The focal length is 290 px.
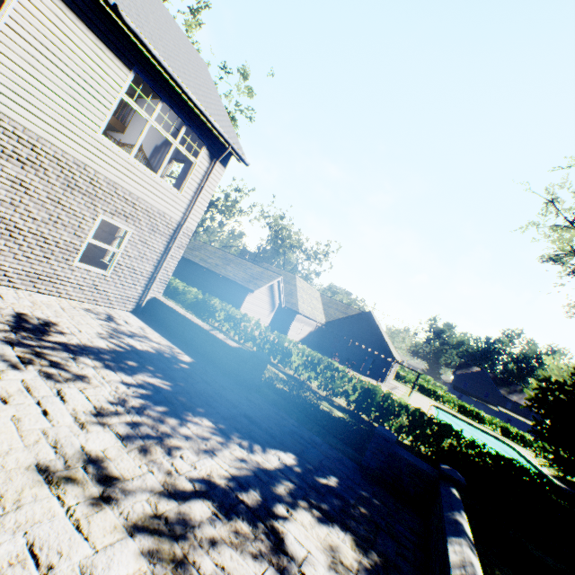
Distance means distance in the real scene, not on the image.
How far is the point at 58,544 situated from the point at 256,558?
6.04ft

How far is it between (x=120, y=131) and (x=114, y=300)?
10.0m

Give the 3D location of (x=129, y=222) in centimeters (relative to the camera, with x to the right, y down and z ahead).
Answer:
(-479, -198, 873)

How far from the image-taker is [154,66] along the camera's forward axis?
7.73m

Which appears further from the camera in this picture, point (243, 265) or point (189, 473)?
point (243, 265)

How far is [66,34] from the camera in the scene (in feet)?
20.4

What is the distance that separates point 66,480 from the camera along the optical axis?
2867mm

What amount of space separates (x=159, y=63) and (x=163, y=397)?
824 centimetres

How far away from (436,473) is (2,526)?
6.51m

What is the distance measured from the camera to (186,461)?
156 inches

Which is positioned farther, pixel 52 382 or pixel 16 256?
pixel 16 256

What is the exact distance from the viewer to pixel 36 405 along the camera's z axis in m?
3.65

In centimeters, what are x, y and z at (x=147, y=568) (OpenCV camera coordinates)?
(-119, 239, 245)

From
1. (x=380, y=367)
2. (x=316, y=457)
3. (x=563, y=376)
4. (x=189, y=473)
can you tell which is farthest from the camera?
(x=380, y=367)

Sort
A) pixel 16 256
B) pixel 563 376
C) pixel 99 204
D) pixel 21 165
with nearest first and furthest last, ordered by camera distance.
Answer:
pixel 21 165
pixel 16 256
pixel 99 204
pixel 563 376

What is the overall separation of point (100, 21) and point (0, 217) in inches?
197

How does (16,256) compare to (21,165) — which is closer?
(21,165)

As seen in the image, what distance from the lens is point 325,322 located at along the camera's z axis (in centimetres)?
4044

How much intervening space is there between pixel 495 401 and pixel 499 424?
36734mm

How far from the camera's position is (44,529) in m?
2.36

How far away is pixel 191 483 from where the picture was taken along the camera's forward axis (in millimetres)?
3602

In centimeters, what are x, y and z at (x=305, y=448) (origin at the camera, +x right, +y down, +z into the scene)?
(37, 337, 602)

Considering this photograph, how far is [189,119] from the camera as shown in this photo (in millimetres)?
9070
